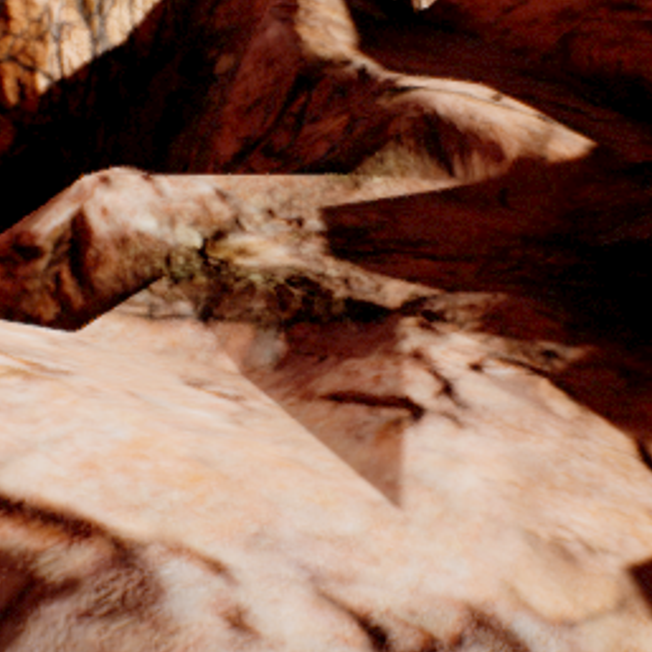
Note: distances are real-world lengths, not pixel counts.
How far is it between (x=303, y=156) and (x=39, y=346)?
314 inches

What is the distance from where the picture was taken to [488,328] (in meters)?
9.56

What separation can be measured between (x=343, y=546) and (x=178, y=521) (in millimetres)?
1029

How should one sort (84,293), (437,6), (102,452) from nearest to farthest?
(102,452) → (84,293) → (437,6)

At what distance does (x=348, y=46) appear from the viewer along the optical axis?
1762 centimetres

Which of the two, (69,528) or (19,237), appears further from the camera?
(19,237)

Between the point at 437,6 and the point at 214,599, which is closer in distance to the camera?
the point at 214,599

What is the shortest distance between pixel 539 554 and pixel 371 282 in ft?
17.6

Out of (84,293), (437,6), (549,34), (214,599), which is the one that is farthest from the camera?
(437,6)

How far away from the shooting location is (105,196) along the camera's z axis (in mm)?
11155

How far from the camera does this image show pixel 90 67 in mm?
19818

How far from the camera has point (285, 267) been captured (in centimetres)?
1097

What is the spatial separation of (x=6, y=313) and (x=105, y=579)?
7162mm

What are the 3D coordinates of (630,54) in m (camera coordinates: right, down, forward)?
(8.00, -7.22, 20.62)

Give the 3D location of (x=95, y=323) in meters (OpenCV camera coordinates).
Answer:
(-2.71, -0.09, 9.59)

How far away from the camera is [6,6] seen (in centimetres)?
1813

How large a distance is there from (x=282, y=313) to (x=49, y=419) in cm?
476

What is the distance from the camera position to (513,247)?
12.0 metres

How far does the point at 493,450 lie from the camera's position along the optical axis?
697 cm

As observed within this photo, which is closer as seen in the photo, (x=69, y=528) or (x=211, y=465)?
(x=69, y=528)

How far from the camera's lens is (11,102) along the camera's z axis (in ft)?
60.5

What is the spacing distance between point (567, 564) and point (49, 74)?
55.8 ft

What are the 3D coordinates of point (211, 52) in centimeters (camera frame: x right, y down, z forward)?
(-319, -769, 2176)
